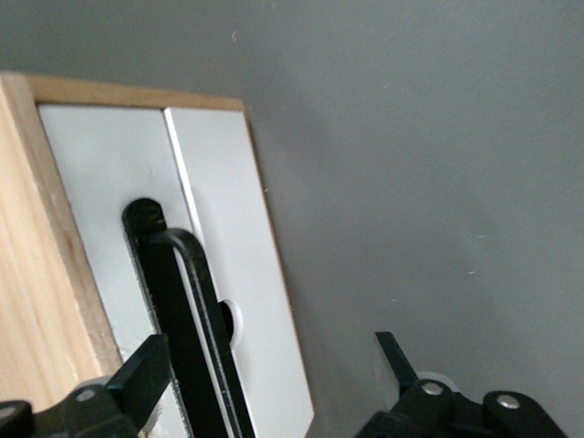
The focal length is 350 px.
Q: Distance of the spot at (466, 204) from the lens? Answer in a sentence.
A: I'd estimate 29 cm.
Q: depth of the spot at (182, 204)
Answer in a sentence.
A: It's roughly 24 cm from the lens.
Q: What's the 3D distance the spot at (182, 204) to the spot at (195, 127)? Tell me briefly.
A: roughly 6 cm
Q: I want to know how far the spot at (195, 127) is from the camera. Tell me briefly.
A: Maybe 26 cm.
Q: Depth estimate for the spot at (507, 202), please. Tell me briefly.
A: 28 cm from the camera.
Q: How far away from the viewer does the spot at (0, 157) sit? Answer in a sentence.
A: The depth is 16 cm.
Q: Give me the range from the camera to the spot at (273, 348). Tell me briefly.
A: Depth: 32 cm.
Q: Tell me the distance from the viewpoint to the spot at (199, 82). Tell me briefly.
A: About 35 cm.
